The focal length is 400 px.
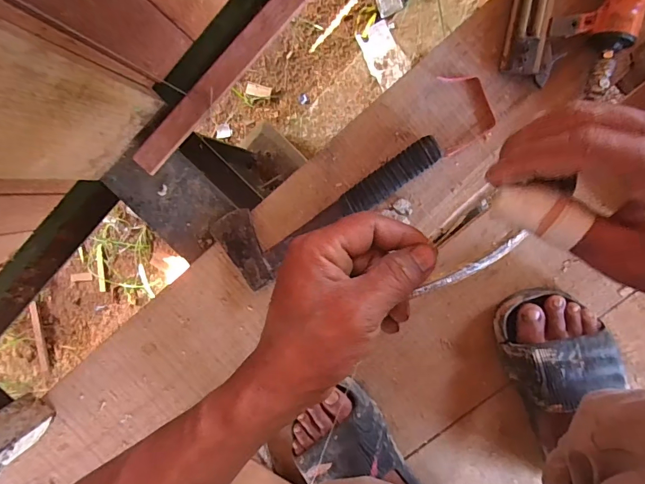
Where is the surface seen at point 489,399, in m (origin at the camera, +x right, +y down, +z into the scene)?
(0.217, 0.205, 0.526)

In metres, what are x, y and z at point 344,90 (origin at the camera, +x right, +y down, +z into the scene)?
(0.071, -0.495, 1.318)

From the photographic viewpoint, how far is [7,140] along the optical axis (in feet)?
1.155

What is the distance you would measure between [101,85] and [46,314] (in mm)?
1473

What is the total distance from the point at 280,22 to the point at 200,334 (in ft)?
1.321

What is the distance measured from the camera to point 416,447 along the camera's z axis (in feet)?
1.760

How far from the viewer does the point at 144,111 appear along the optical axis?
1.569 feet

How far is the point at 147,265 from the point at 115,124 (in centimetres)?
109.4

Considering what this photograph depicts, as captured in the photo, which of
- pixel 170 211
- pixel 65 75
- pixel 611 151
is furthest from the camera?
pixel 170 211

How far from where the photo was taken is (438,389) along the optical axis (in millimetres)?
527

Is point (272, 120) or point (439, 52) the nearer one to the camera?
point (439, 52)

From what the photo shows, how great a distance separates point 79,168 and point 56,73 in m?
0.159

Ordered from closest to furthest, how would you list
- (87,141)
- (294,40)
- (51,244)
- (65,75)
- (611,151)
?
(611,151) → (65,75) → (87,141) → (51,244) → (294,40)

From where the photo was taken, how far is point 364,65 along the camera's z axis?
1309mm

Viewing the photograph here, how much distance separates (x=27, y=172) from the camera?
1.340ft

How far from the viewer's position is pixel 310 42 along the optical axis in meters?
1.333

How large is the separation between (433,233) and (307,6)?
1141mm

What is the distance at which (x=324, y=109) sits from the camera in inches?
52.36

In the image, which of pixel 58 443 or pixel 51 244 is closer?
pixel 58 443

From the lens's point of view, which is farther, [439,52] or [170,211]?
[170,211]

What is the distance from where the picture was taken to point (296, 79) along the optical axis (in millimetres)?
1350

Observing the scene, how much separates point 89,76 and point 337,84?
3.453 ft

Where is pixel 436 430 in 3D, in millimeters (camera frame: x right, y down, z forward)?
(151, 249, 535)
